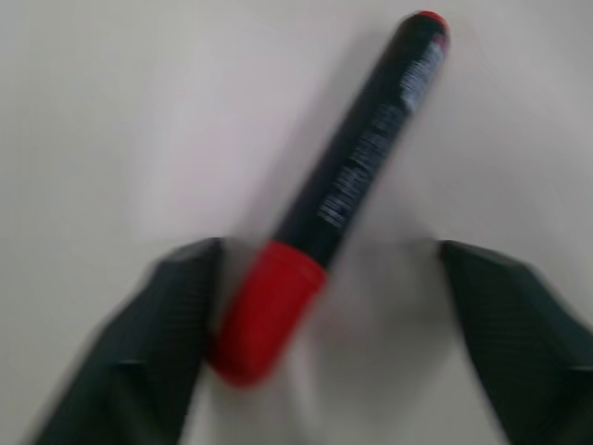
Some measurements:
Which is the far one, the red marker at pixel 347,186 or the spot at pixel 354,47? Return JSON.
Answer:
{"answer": "spot at pixel 354,47"}
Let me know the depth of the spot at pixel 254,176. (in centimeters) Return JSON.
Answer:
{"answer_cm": 10.6}
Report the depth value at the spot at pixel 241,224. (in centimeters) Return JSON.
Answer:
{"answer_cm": 10.2}
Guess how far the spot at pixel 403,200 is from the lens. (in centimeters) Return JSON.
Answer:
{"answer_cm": 10.4}
